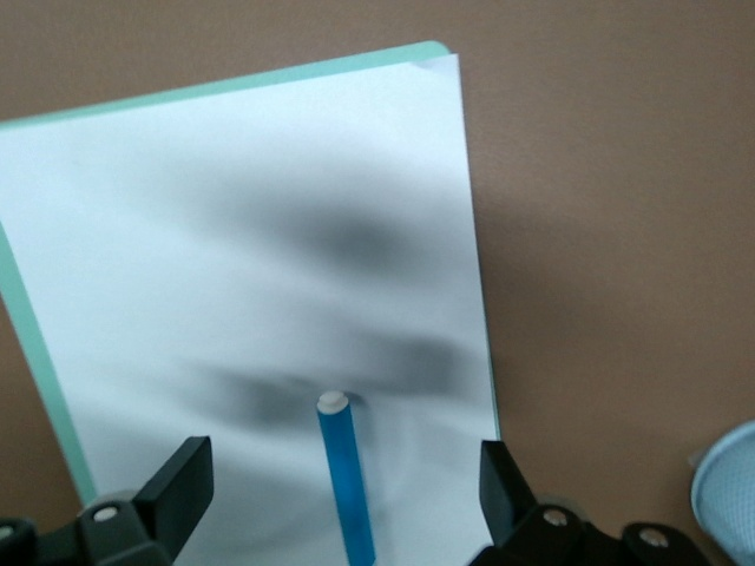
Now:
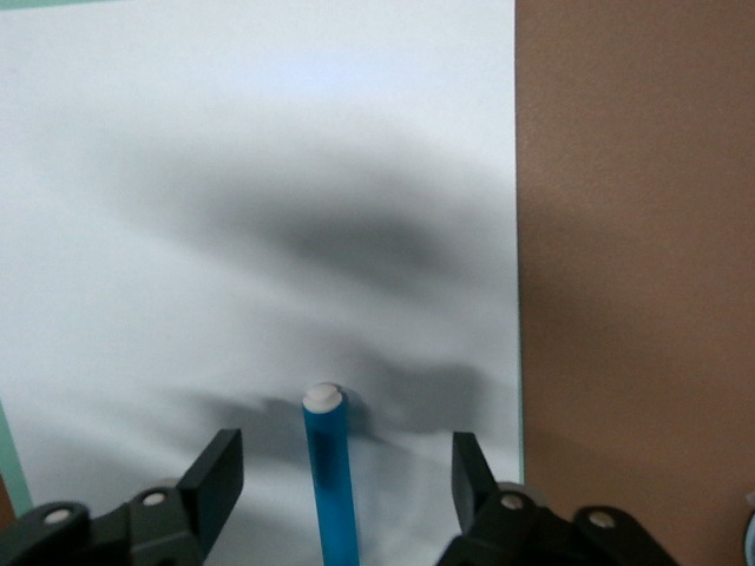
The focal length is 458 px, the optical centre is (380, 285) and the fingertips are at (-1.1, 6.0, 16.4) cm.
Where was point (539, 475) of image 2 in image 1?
[513, 432]
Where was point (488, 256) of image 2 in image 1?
[453, 248]
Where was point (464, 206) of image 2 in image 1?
[430, 210]
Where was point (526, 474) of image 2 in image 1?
[501, 431]
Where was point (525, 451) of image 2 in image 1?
[498, 411]
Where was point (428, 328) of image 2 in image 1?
[410, 311]
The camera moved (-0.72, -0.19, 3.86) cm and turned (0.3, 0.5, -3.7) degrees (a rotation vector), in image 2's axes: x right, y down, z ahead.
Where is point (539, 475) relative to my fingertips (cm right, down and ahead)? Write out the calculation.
In image 1: (513, 432)
Lens distortion: small
With the camera's turn undone = (513, 432) rotated by (-0.3, -0.5, 3.7) degrees = (499, 442)
Disparity in x = 499 - 539 = -40 px
Pixels from centre = 499 - 380 = 119 px
Depth = (focal length * move right - pixels from centre * move ahead) / disparity = (458 * (-0.72) - 119 * 3.86) / (-40) = (-329.76 - 459.34) / (-40) = -789.1 / (-40) = 19.7 cm
Right of the camera = (x - centre x) * depth / focal length = (539 - 380) * 19.7 / 458 = 6.8 cm
Down from the camera = (y - centre y) * depth / focal length = (475 - 285) * 19.7 / 458 = 8.2 cm
From the fingertips = (right, down, depth) - fingertips = (6.8, 8.2, 19.7) - (-1.1, 6.0, 16.4) = (7.9, 2.2, 3.3) cm
Would closing now pinch that exact spot? no
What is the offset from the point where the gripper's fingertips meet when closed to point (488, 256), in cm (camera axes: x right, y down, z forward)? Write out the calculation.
In image 1: (453, 248)
Lens distortion: small
With the camera's turn undone = (453, 248) rotated by (-0.3, -0.5, 3.7) degrees = (451, 255)
Disparity in x = 451 - 488 = -37 px
Pixels from centre = 451 - 380 = 71 px
Depth = (focal length * move right - pixels from centre * move ahead) / disparity = (458 * (-0.72) - 71 * 3.86) / (-37) = (-329.76 - 274.06) / (-37) = -603.82 / (-37) = 16.3 cm
Right of the camera = (x - centre x) * depth / focal length = (488 - 380) * 16.3 / 458 = 3.8 cm
Down from the camera = (y - centre y) * depth / focal length = (256 - 285) * 16.3 / 458 = -1.0 cm
From the fingertips = (right, down, depth) - fingertips = (3.8, -1.0, 16.3) - (-1.1, 6.0, 16.4) = (4.9, -7.0, -0.1) cm
Would closing now pinch that exact spot? no
